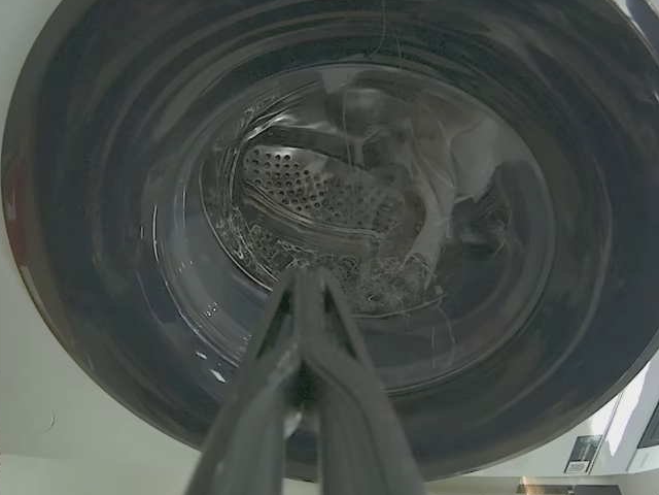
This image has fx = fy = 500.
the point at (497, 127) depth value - 13 in
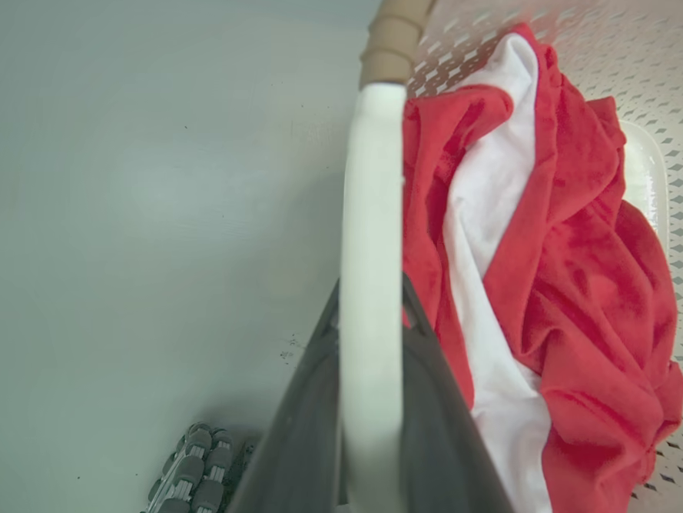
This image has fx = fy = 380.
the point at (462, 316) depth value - 5 in
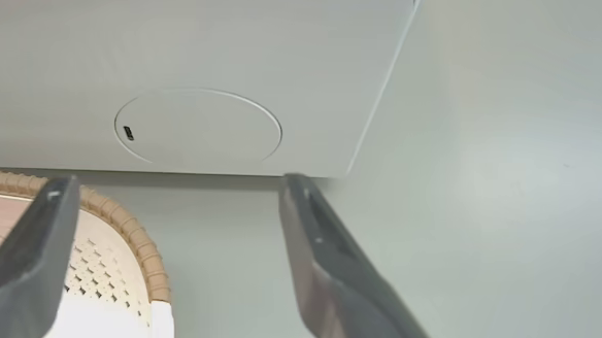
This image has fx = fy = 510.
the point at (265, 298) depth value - 15 in
